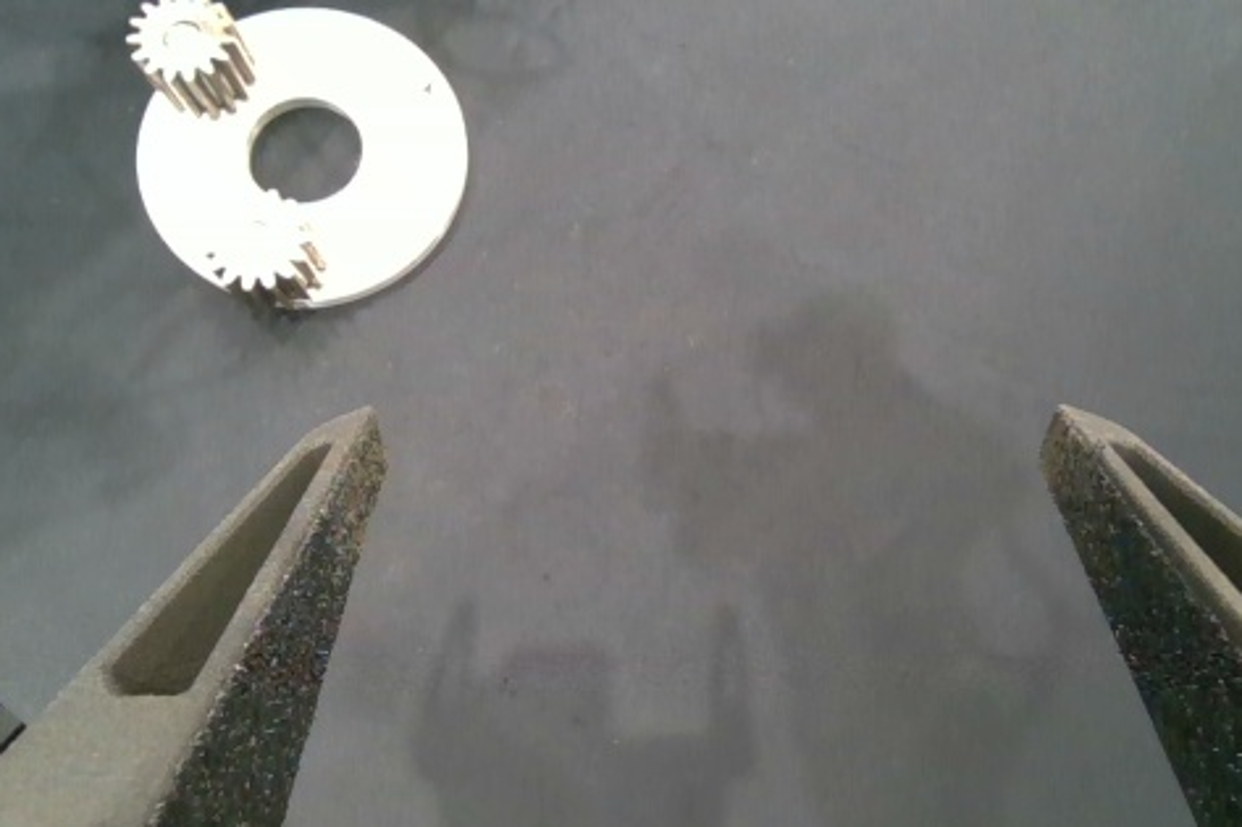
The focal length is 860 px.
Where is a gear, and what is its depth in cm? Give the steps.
Pixel: (269, 263)
Edge pixels: (243, 227), (308, 292)
Size in pixels = √((308 − 243)² + (292 − 227)²) = 92 px
Real size ≈ 3.8 cm
Depth = focal length × real size / size in pixels = 860 × 3.8 / 92 = 35.5 cm
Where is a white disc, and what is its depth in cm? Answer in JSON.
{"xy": [340, 64], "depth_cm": 37.2}
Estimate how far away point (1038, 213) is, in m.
0.397
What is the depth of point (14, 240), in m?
0.358
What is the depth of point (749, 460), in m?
0.366
